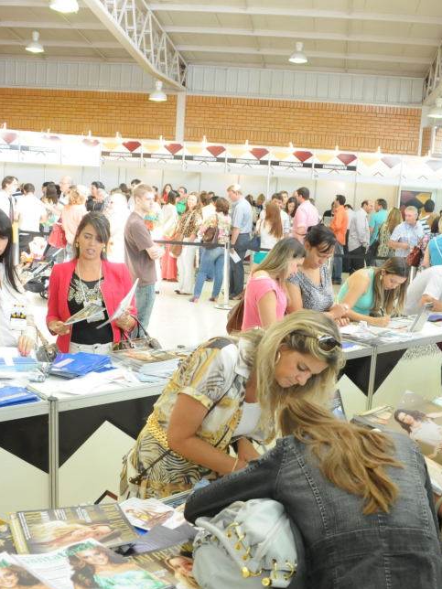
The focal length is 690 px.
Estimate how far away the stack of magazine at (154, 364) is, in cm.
338.9
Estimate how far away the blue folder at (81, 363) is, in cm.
319.3
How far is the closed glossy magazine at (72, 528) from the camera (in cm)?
177.1
